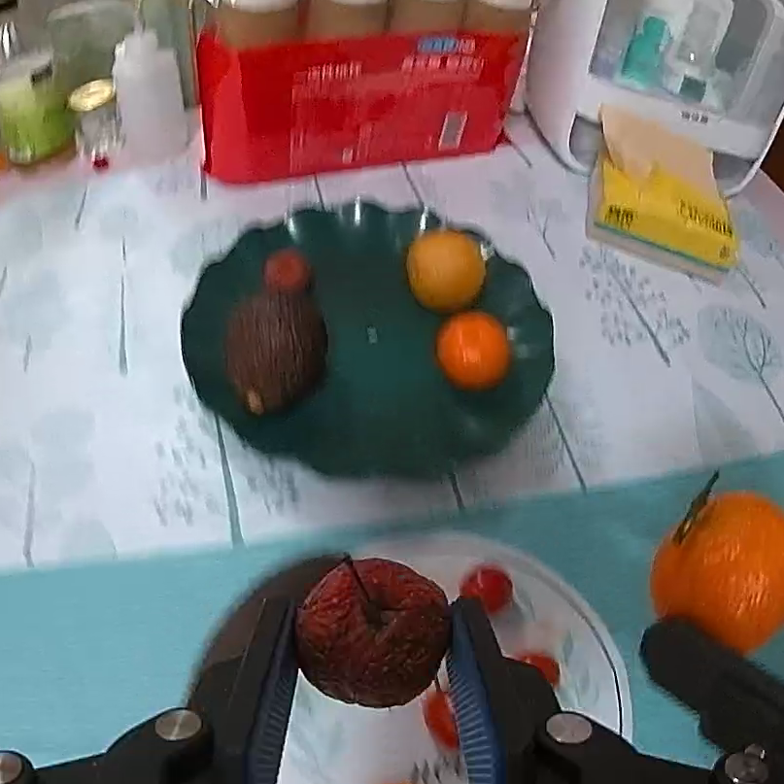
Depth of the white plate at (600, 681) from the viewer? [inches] 11.5 in.
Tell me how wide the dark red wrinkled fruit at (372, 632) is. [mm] 29 mm.
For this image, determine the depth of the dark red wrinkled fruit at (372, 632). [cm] 10.5 cm.
